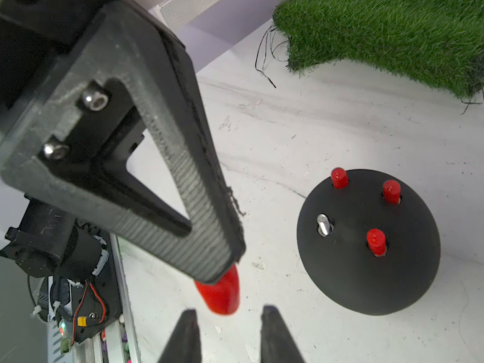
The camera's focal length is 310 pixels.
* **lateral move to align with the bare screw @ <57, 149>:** Left: 5 centimetres
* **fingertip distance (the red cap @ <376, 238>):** 17 centimetres
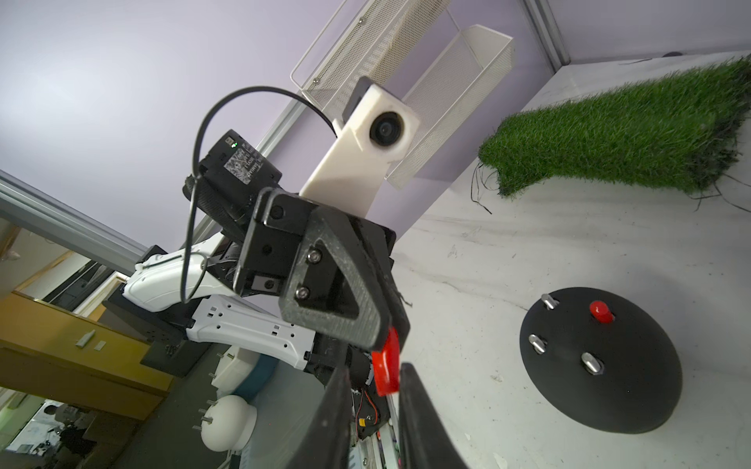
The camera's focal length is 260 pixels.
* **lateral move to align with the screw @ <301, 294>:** Left: 4 centimetres
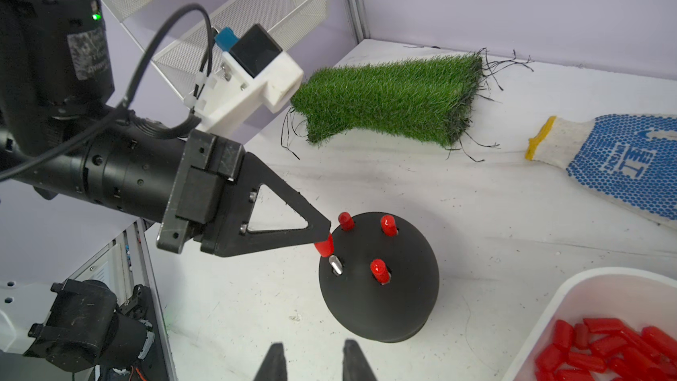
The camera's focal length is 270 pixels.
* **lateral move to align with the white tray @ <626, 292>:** Right: 25 centimetres
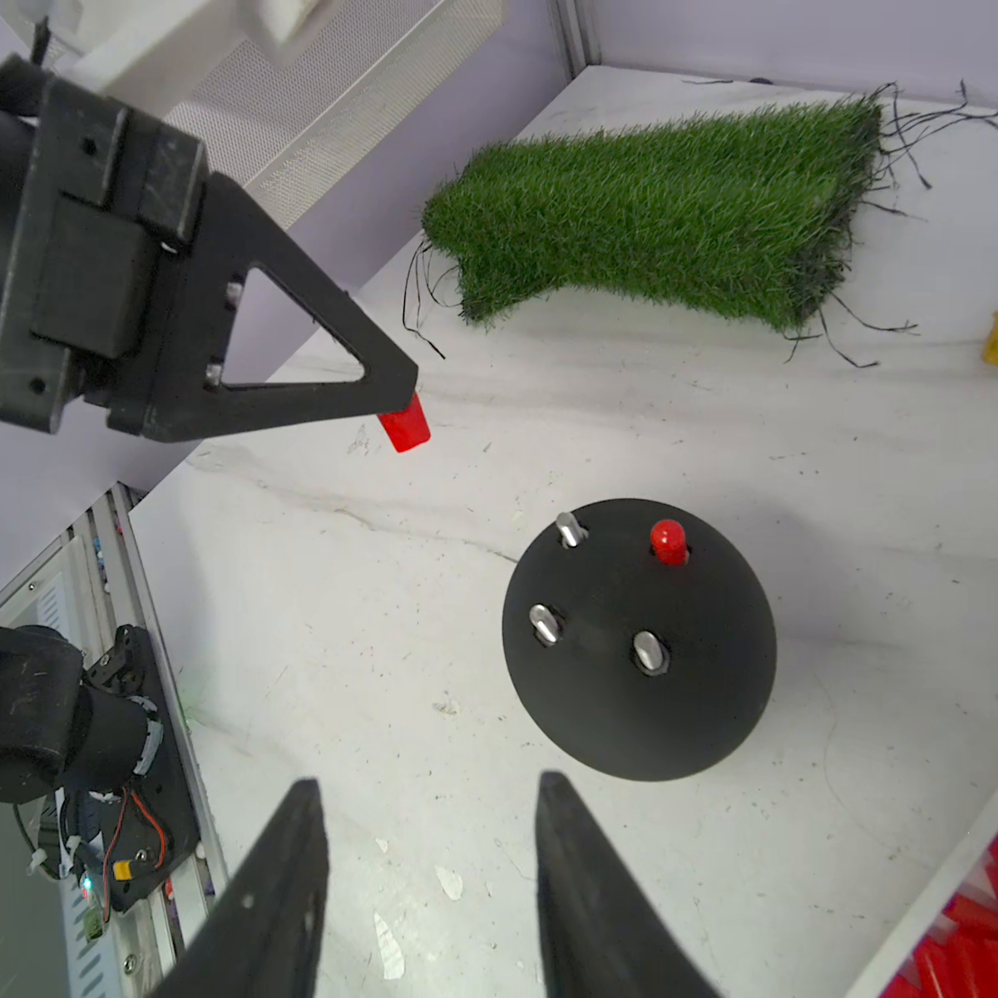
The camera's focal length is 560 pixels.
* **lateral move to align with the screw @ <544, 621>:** Right: 5 centimetres
